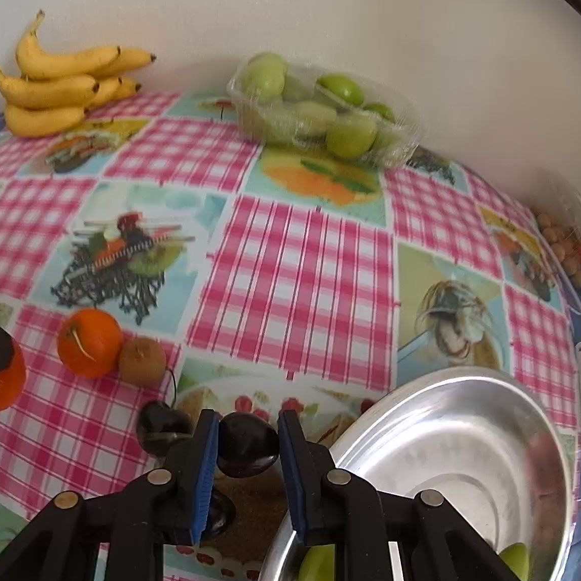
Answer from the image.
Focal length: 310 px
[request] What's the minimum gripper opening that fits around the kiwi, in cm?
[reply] 2.5 cm
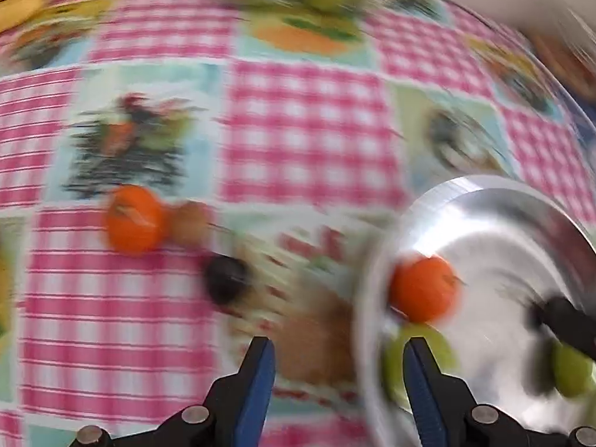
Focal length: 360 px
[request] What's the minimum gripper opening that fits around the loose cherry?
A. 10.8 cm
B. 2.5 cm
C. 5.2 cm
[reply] B
